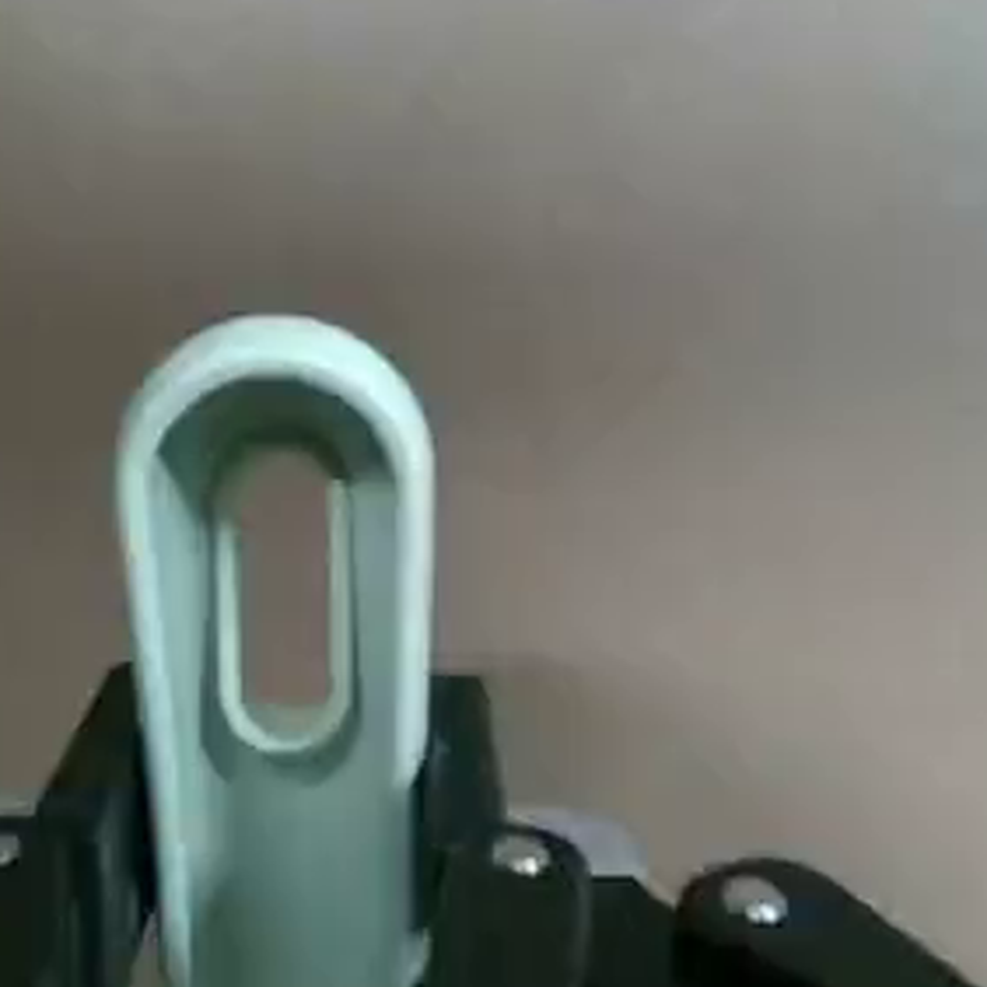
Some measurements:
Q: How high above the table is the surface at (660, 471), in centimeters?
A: 0 centimeters
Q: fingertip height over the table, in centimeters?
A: 9 centimeters
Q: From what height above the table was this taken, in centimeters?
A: 25 centimeters
